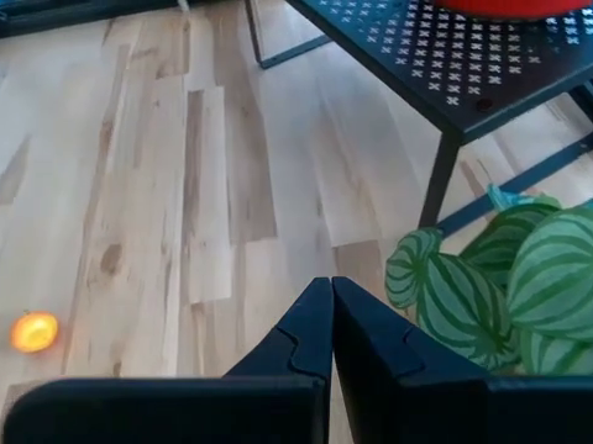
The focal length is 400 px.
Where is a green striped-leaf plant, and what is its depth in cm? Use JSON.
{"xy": [434, 281], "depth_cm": 23.4}
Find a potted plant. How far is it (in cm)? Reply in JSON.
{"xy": [541, 302], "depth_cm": 17.9}
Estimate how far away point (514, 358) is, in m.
0.198
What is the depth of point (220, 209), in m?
0.382
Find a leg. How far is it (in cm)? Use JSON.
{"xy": [451, 143], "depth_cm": 23.3}
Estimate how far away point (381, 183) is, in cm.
37.8
